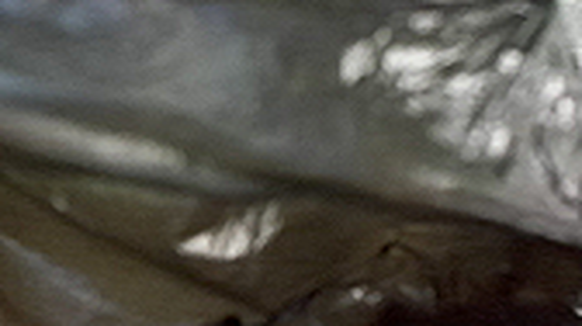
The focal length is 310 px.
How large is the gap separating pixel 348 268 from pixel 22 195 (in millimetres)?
124

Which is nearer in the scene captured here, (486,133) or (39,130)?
(39,130)

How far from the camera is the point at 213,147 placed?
121 millimetres

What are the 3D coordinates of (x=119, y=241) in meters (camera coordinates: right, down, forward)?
(-0.063, 0.029, 0.116)

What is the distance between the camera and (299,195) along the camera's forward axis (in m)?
0.13

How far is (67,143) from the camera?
0.11m

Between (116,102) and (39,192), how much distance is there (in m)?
0.04

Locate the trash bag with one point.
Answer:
(348, 130)

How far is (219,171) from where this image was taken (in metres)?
0.12

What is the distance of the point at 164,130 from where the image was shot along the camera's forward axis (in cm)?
11.9

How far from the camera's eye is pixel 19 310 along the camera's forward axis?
0.11 metres

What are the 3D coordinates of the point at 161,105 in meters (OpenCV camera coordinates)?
(-0.049, -0.022, 0.119)

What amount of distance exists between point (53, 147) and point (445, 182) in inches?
5.99

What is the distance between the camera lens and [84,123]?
0.11m

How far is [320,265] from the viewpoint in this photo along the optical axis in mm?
128

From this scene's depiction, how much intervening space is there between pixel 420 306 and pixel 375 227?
4.0 cm
